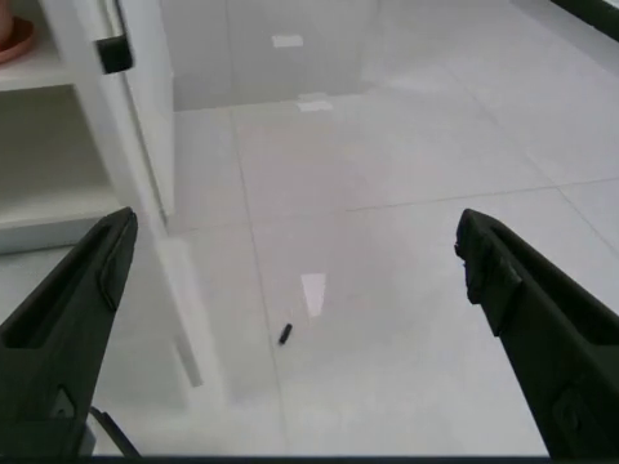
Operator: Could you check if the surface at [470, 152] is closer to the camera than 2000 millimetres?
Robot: Yes
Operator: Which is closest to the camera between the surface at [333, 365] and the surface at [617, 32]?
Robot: The surface at [333, 365]
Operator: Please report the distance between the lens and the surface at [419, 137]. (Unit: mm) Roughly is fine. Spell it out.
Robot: One thousand one hundred thirty-four millimetres
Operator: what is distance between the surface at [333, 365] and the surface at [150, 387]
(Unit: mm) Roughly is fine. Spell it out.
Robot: Three hundred seventeen millimetres
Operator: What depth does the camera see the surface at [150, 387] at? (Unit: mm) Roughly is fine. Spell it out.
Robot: Six hundred eighty-six millimetres
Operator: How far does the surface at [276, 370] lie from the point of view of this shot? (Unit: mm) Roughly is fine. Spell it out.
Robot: Seven hundred sixteen millimetres
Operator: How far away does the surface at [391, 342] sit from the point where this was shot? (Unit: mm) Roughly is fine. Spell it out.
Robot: Seven hundred sixty-two millimetres
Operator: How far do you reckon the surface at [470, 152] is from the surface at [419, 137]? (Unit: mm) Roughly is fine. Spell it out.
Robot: One hundred thirty-one millimetres
